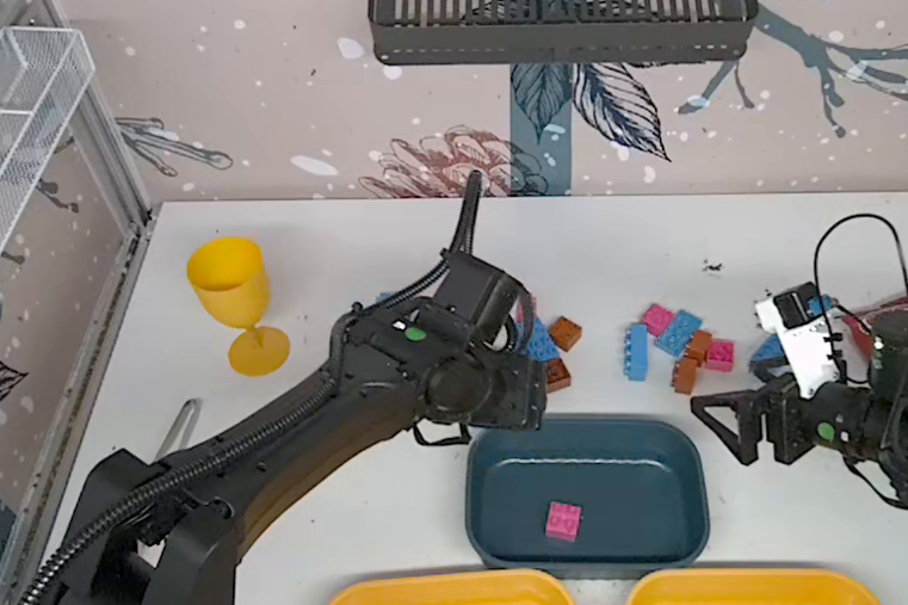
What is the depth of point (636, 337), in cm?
107.4
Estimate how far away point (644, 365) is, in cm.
106.8
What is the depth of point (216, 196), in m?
1.287
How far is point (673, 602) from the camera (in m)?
0.866
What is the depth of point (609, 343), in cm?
108.9
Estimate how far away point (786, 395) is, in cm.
73.6
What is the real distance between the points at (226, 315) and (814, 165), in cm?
83.3
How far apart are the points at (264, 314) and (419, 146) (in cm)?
35.3
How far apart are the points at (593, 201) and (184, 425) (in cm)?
64.4
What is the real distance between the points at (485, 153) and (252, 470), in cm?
80.4
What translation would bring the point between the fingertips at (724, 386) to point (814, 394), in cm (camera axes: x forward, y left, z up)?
-9.5, -5.3, 0.4
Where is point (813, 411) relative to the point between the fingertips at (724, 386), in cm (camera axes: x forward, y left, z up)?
-9.9, -5.0, -0.9
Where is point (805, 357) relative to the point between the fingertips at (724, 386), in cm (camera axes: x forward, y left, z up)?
-9.7, -4.5, 3.6
